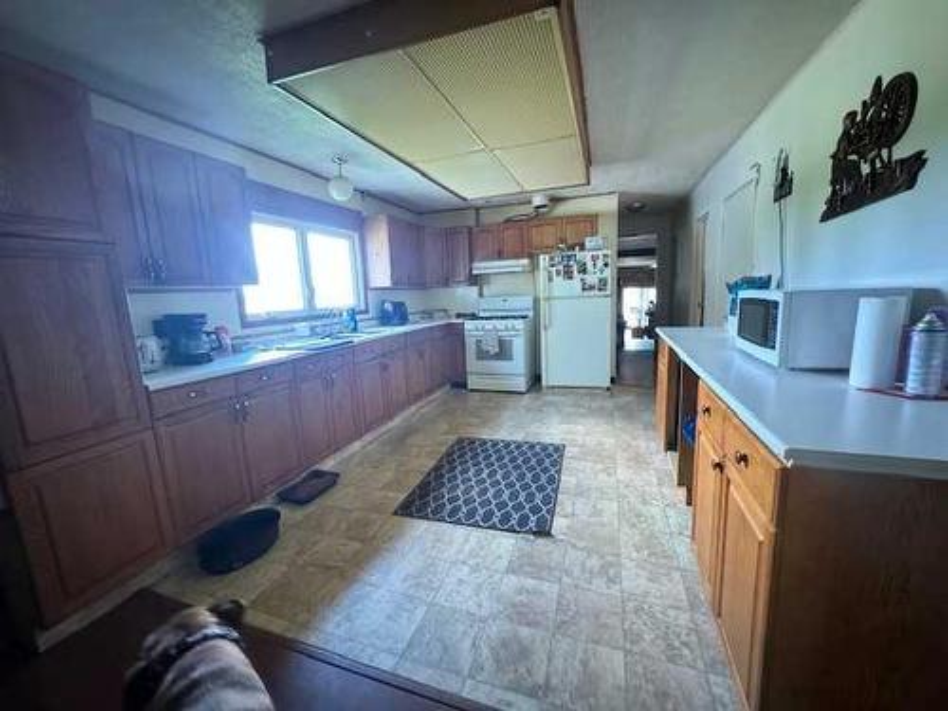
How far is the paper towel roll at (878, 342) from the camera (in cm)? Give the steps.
Edge pixels: (886, 295), (873, 390)
Physical span ~ 29.5 cm
Apparent span = sqrt((886 - 873)**2 + (390 - 295)**2) = 96 px
Focal length ~ 390 px
Depth = focal length * physical span / apparent span = 390 * 29.5 / 96 = 119.8 cm
